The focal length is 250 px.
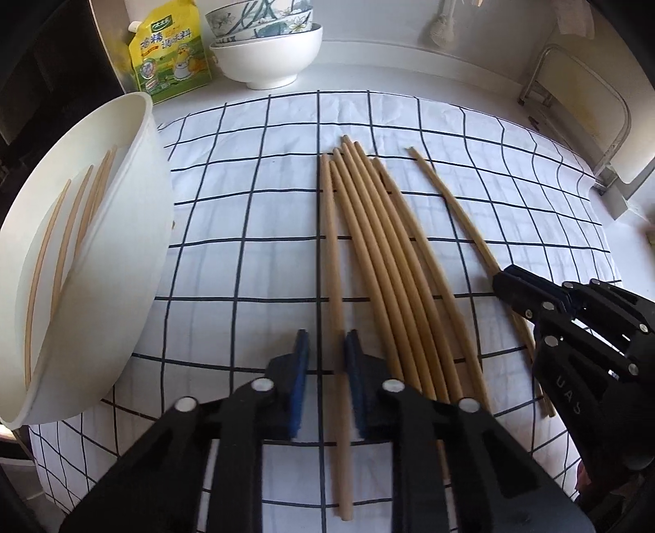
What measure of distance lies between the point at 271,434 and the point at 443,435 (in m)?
0.056

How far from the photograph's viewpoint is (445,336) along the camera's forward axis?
12.4 cm

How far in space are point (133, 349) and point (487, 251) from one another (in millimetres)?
240

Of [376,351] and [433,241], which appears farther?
[433,241]

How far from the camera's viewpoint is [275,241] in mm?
150

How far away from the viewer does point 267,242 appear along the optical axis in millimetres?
150

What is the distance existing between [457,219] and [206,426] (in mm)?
186

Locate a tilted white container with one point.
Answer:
(94, 263)

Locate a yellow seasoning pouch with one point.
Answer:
(170, 53)

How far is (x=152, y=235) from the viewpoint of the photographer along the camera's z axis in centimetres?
11.2

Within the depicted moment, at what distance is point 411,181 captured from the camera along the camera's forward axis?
17.2 centimetres

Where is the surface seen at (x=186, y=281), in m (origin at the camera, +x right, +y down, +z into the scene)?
(-0.089, 0.004, 0.140)

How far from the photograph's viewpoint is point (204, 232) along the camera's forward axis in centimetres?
15.4

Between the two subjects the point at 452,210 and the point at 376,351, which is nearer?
the point at 376,351

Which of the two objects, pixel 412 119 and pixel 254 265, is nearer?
pixel 254 265

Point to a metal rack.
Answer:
(581,107)

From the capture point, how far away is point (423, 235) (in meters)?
0.149

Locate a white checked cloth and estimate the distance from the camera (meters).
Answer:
(246, 213), 0.159 meters

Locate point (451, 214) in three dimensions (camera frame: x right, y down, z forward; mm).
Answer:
(90, -44, 162)

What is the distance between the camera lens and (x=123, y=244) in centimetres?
8.6

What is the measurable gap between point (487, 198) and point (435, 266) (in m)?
0.093
